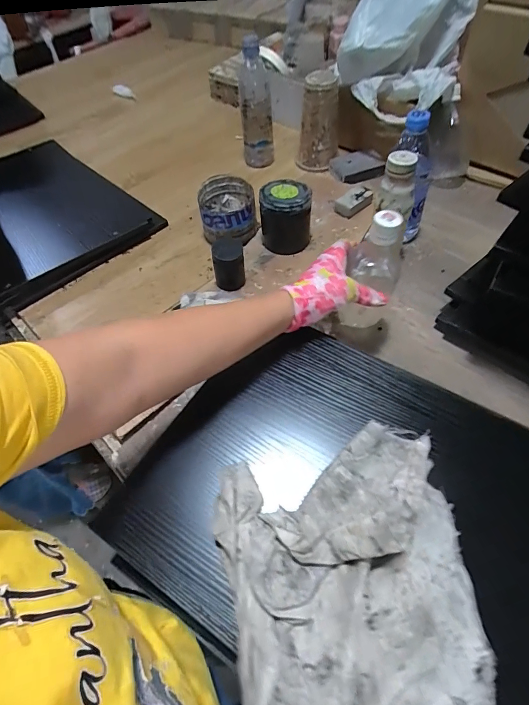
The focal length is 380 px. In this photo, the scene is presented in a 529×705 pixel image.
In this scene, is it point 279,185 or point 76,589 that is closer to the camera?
point 76,589

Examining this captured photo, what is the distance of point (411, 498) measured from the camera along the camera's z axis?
331 millimetres

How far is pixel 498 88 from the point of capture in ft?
2.065

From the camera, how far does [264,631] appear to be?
293 millimetres

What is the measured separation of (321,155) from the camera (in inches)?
29.70

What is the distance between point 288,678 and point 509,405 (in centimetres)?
38.7

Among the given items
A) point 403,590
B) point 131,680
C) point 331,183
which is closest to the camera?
point 131,680

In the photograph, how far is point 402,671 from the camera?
0.278 m

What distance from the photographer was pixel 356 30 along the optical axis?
2.044 feet

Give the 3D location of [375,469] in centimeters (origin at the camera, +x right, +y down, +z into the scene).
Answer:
(11.0, 11.5, 37.2)

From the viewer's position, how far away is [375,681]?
0.926 feet

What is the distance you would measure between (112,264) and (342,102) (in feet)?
1.691

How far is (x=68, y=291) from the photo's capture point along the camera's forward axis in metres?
0.640

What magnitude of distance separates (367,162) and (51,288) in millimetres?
621

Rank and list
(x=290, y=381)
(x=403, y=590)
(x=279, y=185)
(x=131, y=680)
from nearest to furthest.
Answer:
1. (x=131, y=680)
2. (x=403, y=590)
3. (x=290, y=381)
4. (x=279, y=185)

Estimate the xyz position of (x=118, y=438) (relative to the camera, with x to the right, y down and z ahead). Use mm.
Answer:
(-190, 111, 488)

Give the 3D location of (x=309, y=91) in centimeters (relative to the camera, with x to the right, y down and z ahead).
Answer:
(7.9, -46.2, 66.6)

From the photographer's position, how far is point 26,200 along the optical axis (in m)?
0.832

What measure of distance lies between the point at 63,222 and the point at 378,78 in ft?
2.394

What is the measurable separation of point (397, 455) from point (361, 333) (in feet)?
0.719

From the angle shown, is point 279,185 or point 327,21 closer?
point 279,185

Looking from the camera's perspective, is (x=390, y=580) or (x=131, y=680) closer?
(x=131, y=680)

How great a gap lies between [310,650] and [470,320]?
425 millimetres
